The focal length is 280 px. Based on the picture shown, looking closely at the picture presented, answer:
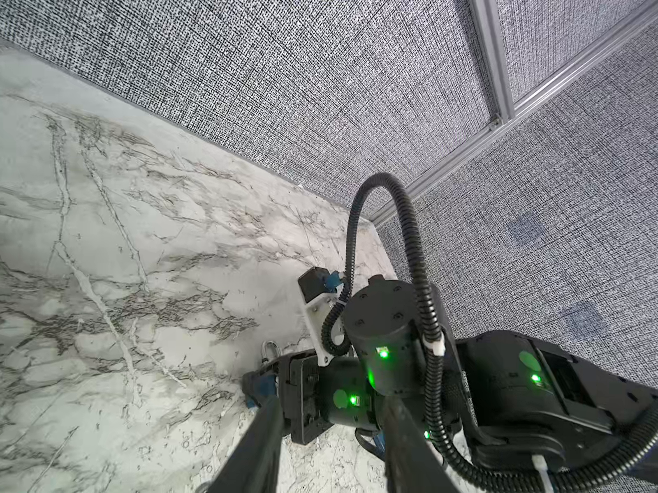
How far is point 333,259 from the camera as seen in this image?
0.61m

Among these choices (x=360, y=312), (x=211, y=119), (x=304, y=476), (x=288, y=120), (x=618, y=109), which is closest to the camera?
(x=360, y=312)

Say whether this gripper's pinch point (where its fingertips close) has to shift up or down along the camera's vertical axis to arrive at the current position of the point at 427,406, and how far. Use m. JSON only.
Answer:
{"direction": "down", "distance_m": 0.040}

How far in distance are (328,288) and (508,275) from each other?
0.65 metres

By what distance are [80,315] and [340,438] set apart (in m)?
0.33

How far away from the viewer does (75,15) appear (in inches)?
13.86

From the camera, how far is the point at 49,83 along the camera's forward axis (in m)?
0.33

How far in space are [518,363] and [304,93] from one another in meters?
0.53

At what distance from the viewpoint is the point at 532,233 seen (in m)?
0.71

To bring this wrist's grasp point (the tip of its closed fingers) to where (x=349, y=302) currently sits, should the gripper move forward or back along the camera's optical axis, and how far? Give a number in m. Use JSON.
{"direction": "forward", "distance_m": 0.114}

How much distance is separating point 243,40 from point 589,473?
0.58 meters

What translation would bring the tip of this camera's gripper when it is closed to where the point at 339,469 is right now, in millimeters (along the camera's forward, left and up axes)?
(253, -13, -214)

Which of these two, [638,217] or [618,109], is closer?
[638,217]

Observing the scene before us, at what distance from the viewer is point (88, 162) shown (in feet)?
1.03

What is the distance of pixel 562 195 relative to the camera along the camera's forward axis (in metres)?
0.68

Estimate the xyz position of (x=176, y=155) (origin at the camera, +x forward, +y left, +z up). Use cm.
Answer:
(42.0, 23.0, 12.7)

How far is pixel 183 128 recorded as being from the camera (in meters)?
0.49

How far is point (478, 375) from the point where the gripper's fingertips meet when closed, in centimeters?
16.6

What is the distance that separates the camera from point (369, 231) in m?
0.87

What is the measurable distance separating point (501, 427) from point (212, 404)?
0.837ft

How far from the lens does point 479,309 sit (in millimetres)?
754

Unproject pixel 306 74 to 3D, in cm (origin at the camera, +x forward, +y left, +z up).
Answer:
(51.2, 4.0, 29.4)

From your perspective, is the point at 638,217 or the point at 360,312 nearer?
the point at 360,312

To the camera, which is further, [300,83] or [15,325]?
[300,83]

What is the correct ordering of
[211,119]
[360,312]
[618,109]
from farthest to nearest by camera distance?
[618,109]
[211,119]
[360,312]

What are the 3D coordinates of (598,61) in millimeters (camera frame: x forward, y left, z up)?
(682, -664, 427)

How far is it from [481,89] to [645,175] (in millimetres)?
392
